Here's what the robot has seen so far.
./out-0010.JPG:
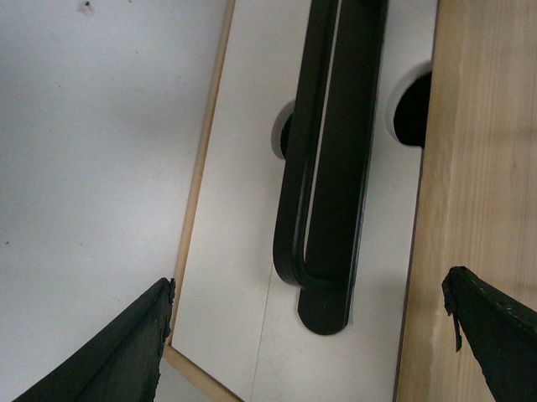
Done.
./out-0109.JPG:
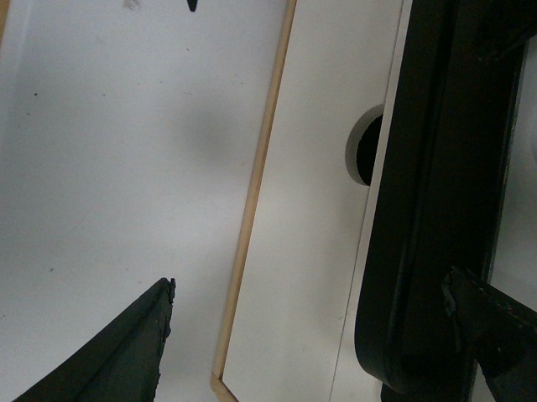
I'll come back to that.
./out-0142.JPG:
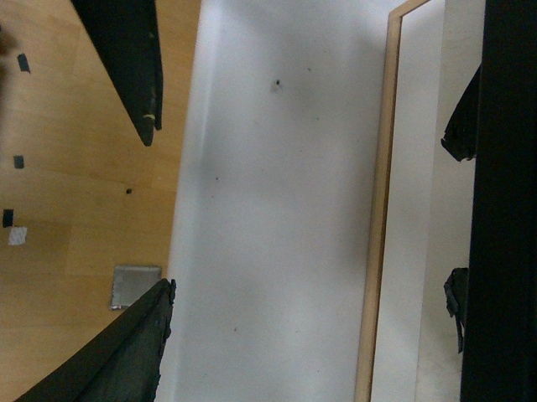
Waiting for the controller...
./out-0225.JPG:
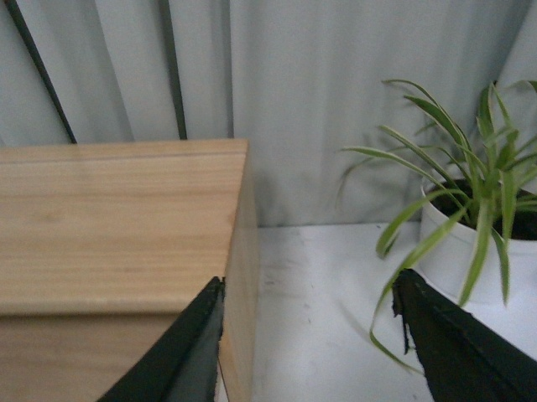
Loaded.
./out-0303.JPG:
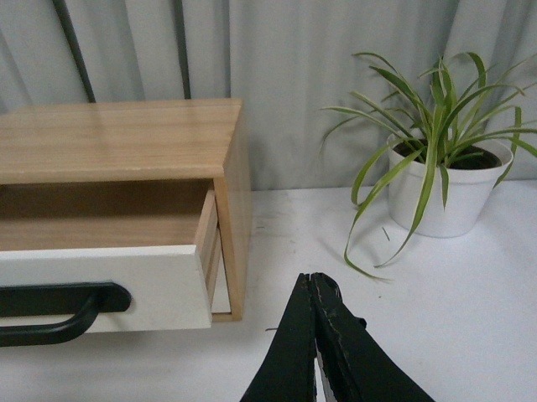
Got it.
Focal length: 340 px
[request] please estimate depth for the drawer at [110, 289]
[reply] 23.5 cm.
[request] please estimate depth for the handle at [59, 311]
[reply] 24.3 cm.
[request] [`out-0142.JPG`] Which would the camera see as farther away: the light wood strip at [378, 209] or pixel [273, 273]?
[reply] The light wood strip at [378, 209].
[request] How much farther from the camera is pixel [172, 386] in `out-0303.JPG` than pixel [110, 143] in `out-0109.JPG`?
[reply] 13.5 cm.
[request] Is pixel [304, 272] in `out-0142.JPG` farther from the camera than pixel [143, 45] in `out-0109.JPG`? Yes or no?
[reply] Yes.
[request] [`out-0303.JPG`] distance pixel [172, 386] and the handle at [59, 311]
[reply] 17.3 cm.
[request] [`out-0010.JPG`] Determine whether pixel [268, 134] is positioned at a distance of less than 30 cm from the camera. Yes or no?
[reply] Yes.
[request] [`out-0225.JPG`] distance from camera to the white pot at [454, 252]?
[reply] 43.4 cm.
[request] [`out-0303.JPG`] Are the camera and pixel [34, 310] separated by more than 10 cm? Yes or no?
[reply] Yes.
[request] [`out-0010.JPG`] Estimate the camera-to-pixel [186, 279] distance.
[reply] 28.5 cm.
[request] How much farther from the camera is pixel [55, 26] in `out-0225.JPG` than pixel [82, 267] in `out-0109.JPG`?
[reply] 18.7 cm.
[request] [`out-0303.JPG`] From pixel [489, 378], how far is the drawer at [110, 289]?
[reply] 39.1 cm.
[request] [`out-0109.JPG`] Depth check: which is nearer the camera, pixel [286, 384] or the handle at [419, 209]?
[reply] The handle at [419, 209].
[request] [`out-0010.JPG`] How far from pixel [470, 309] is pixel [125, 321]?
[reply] 9.0 cm.
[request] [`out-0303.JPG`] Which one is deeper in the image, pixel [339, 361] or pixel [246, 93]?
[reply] Pixel [246, 93].
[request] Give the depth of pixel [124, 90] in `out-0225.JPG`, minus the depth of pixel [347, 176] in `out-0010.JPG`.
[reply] 28.1 cm.
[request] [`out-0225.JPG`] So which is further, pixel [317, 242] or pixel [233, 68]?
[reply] Pixel [317, 242].
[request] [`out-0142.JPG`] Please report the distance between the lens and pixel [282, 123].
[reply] 26.3 cm.
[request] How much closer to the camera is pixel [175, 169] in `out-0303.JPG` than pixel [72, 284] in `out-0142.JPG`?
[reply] 51.6 cm.
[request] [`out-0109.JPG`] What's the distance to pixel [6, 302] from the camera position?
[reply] 19.6 cm.
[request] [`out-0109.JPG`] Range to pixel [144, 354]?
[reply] 8.1 cm.
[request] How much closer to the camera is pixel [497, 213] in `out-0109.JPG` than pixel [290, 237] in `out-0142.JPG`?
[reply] 15.4 cm.
